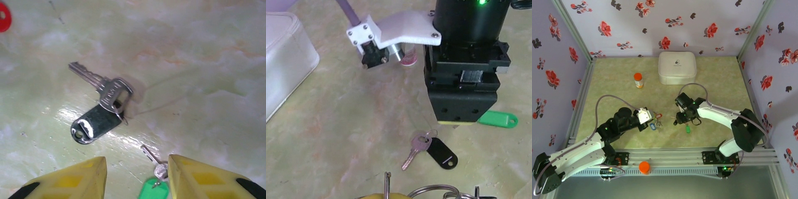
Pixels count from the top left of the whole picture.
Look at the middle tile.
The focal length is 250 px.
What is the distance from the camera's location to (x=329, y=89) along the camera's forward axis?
41.7 cm

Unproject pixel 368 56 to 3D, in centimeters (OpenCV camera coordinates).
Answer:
(-2.7, -3.8, 21.8)

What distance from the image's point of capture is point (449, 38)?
20.1cm

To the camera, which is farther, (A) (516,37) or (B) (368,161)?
(A) (516,37)

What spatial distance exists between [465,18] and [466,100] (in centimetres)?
6.8

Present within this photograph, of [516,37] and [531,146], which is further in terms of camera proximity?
[516,37]

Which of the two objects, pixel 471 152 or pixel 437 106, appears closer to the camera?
pixel 437 106

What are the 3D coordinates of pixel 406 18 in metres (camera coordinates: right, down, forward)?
(0.006, -0.070, 0.220)

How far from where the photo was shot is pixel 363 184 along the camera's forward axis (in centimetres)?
28.6

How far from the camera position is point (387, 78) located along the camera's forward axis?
40.8cm

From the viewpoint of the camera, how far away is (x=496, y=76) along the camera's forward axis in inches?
8.28

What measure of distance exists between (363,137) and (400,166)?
70 mm

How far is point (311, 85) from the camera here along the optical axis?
1.427 feet

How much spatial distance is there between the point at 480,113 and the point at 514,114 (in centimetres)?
11.1

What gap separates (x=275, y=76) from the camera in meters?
0.387

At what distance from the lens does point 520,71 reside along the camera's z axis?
36.4 centimetres

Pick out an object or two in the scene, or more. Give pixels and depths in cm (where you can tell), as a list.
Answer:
- dark-tagged key (429, 149): 29.9 cm
- thin grey keyring (387, 181)

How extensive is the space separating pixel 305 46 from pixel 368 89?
0.482 ft
